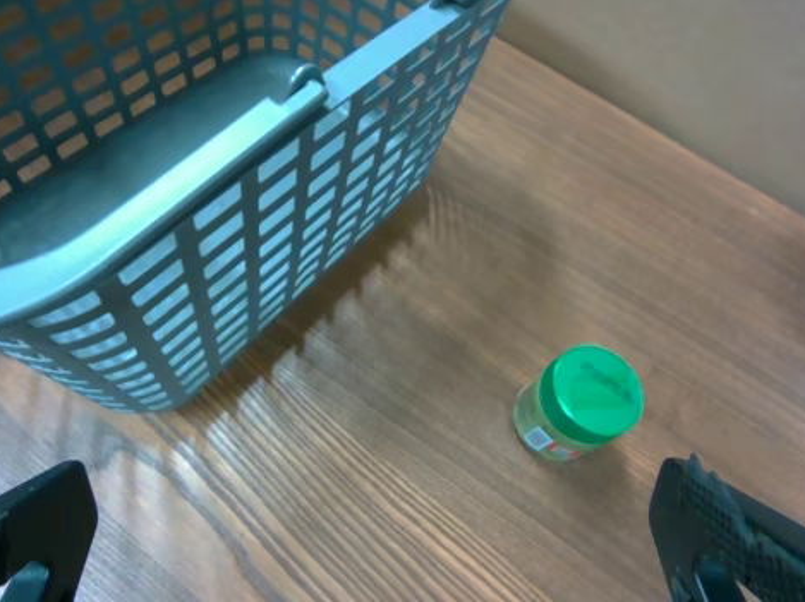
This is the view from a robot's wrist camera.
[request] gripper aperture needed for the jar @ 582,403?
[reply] about 64 mm
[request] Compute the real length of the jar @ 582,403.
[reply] about 98 mm
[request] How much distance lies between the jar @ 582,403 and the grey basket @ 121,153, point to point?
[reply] about 444 mm
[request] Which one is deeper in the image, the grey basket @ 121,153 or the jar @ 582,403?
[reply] the grey basket
